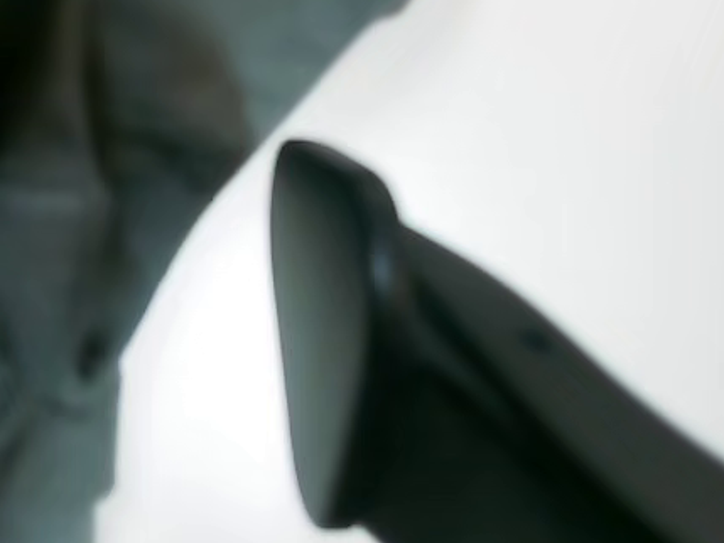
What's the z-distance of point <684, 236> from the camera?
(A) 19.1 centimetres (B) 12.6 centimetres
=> A
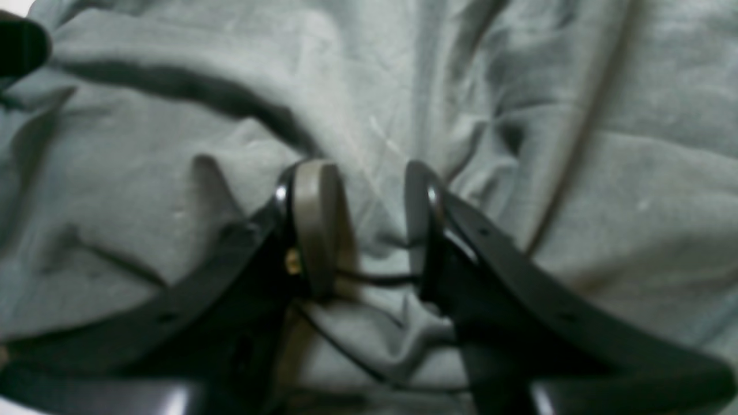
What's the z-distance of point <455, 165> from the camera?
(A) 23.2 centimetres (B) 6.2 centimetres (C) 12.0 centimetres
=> C
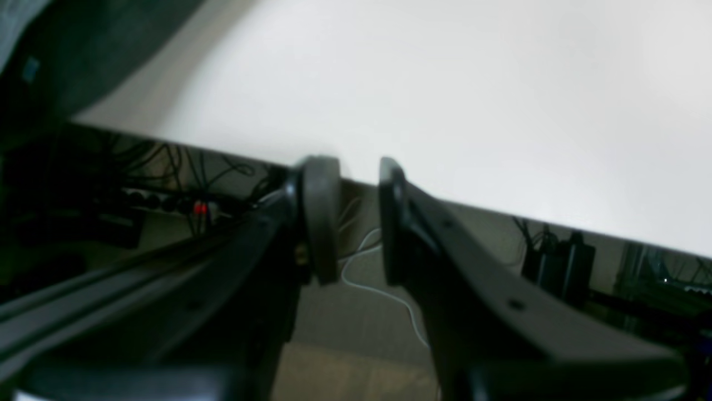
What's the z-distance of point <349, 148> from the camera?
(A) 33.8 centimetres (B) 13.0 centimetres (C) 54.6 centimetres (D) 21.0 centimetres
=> B
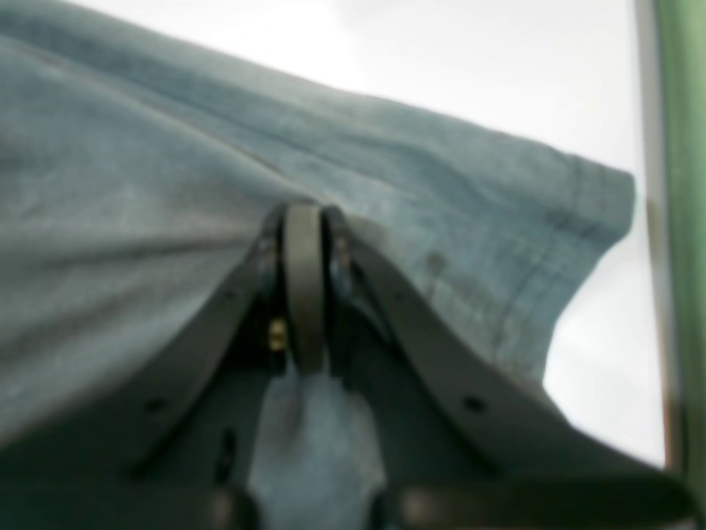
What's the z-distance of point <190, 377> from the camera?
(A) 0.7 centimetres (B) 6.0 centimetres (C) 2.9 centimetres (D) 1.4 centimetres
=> B
